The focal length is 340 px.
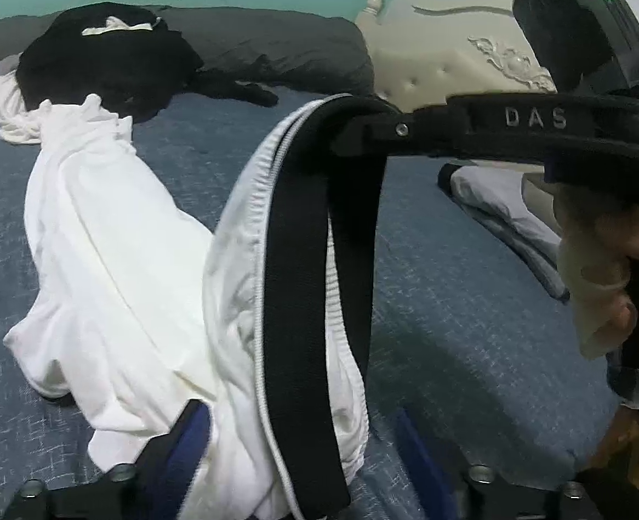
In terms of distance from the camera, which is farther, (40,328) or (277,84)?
(277,84)

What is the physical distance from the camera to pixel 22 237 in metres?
0.22

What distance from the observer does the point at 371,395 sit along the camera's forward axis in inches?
9.63

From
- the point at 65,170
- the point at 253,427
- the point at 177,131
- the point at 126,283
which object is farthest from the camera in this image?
the point at 177,131

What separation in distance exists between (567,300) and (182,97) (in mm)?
896

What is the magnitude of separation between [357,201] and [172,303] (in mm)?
128

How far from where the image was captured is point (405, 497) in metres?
0.18

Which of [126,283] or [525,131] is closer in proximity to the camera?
[525,131]

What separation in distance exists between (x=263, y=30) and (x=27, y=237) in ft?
3.03

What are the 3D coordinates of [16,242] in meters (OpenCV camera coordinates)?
(-0.267, -0.030, 0.212)

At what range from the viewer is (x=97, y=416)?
0.14 metres

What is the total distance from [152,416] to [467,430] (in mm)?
243

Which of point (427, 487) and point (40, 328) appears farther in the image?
point (40, 328)

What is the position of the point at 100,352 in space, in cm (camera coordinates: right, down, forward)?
(-12.4, 4.8, 15.7)

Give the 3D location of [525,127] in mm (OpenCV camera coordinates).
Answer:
(57, -39, 76)

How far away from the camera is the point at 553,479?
217mm

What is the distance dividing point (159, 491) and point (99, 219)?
240 millimetres

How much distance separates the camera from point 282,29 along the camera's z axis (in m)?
0.87

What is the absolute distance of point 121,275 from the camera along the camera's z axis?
0.664ft

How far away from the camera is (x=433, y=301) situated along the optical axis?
0.37m

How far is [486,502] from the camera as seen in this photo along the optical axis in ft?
0.19

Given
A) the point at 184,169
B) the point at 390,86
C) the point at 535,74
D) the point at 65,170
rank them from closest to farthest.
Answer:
1. the point at 65,170
2. the point at 184,169
3. the point at 535,74
4. the point at 390,86

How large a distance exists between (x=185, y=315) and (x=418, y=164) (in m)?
0.72
